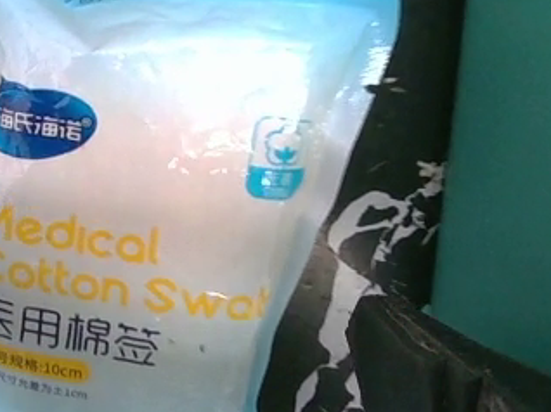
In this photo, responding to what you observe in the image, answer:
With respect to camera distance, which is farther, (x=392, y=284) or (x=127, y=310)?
(x=392, y=284)

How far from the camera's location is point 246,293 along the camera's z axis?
15.0 cm

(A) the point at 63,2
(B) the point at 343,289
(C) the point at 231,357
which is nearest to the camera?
(A) the point at 63,2

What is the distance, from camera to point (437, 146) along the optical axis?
0.181 metres

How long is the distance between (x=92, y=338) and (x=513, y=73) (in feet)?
0.342

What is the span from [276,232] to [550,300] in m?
0.054

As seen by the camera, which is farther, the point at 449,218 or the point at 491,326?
the point at 449,218

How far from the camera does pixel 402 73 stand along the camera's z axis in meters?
0.172

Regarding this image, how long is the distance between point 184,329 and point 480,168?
7.4 centimetres

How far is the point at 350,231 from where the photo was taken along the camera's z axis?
0.183 metres

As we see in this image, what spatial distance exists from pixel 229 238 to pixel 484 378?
0.206 feet

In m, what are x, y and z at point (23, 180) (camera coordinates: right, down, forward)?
(-0.052, -0.005, 0.135)

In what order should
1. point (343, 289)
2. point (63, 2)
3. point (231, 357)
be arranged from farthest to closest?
point (343, 289)
point (231, 357)
point (63, 2)

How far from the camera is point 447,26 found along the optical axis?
0.562ft

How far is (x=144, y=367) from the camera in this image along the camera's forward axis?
152mm

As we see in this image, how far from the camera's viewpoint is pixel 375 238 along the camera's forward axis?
0.185 m

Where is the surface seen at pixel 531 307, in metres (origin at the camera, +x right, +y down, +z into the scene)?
(0.048, 0.019, 0.136)

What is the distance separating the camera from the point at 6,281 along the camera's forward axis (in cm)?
14.3

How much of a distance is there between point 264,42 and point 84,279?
0.062 m

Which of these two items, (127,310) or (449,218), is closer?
(127,310)

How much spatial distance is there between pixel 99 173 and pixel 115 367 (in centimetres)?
4.7

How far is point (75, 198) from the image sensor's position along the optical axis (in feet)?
0.448

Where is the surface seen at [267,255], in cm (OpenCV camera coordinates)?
(-0.2, 1.1, 14.8)
